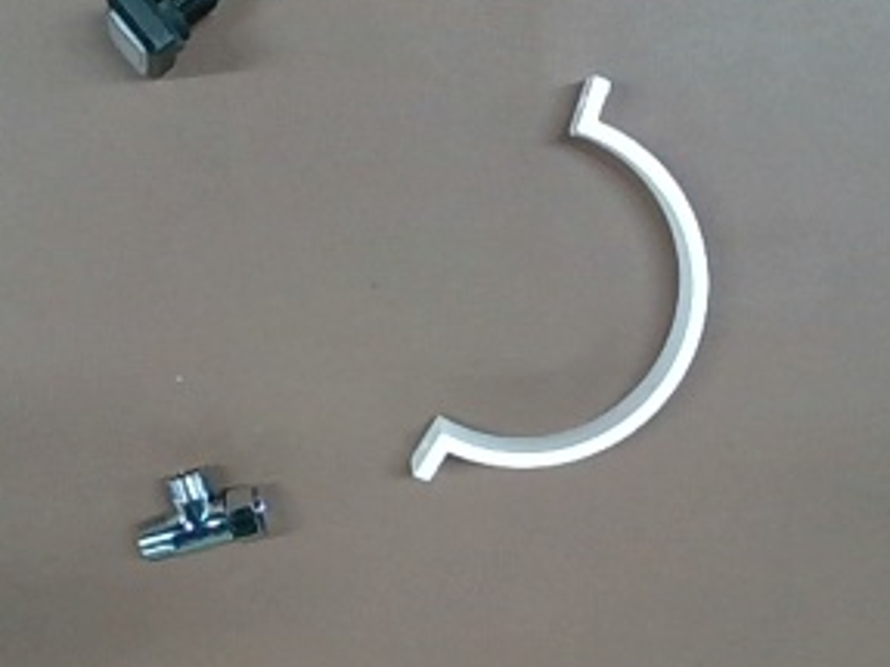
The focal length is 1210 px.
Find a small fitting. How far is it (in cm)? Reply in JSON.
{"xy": [209, 519], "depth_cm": 55.2}
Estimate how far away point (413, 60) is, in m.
0.534
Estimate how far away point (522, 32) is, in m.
0.532
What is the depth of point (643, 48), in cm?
53.3
